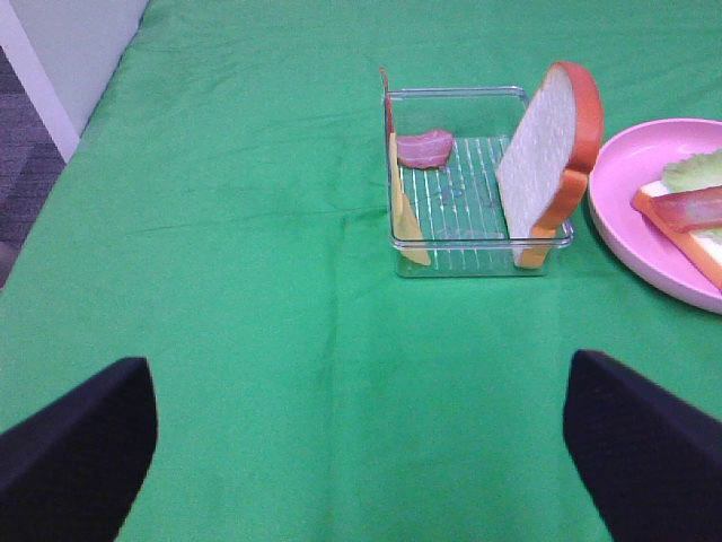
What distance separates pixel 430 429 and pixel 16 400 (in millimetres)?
282

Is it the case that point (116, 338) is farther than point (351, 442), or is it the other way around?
point (116, 338)

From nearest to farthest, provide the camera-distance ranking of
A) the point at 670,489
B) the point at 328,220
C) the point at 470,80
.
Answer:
the point at 670,489
the point at 328,220
the point at 470,80

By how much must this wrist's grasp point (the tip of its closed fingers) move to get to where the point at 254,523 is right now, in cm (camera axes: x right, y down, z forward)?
(-6.2, 13.2, 21.1)

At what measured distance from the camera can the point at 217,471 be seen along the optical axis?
1.153ft

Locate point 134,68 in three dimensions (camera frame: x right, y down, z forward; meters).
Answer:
(-0.257, -0.204, 0.645)

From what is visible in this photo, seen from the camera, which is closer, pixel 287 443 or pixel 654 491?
pixel 654 491

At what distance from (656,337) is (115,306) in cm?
40.4

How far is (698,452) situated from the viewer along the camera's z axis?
0.079m

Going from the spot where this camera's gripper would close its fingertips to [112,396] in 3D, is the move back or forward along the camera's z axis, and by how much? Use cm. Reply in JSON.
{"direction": "back", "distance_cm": 2.0}

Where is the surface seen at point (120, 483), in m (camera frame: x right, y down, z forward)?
(-0.044, 0.044, 0.104)

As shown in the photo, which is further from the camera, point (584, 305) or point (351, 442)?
point (584, 305)

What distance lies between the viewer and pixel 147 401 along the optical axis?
11.6 centimetres

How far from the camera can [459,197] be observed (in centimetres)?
50.1

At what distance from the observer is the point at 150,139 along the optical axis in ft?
1.842

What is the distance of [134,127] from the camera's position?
1.887ft

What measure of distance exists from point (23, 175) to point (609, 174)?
1466 millimetres

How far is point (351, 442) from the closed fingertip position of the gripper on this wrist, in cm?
25.9

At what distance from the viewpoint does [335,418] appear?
372 mm

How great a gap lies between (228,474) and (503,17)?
2.012 feet

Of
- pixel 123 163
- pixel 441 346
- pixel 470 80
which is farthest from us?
pixel 470 80

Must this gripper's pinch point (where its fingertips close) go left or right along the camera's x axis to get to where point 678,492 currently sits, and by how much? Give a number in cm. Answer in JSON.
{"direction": "right", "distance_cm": 4.8}

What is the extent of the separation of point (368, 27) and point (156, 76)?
0.260 m

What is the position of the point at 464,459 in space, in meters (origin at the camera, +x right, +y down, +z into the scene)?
(0.067, 0.134, 0.354)

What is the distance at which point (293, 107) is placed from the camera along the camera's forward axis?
0.591m

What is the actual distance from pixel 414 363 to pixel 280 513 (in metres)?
0.130

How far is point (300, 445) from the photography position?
0.361 m
